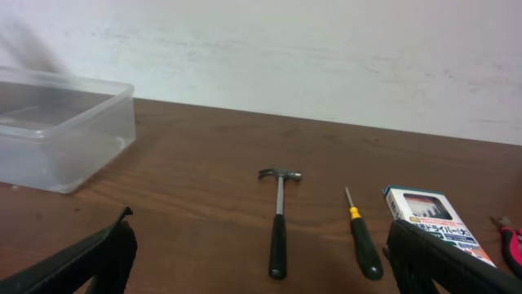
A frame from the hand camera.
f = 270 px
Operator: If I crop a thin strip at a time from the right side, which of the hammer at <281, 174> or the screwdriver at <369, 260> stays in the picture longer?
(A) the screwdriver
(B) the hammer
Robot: B
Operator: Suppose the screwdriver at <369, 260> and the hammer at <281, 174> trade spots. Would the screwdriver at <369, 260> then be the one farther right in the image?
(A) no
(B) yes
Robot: A
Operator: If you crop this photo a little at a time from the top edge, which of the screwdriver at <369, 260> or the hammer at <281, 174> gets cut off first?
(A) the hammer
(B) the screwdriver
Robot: A
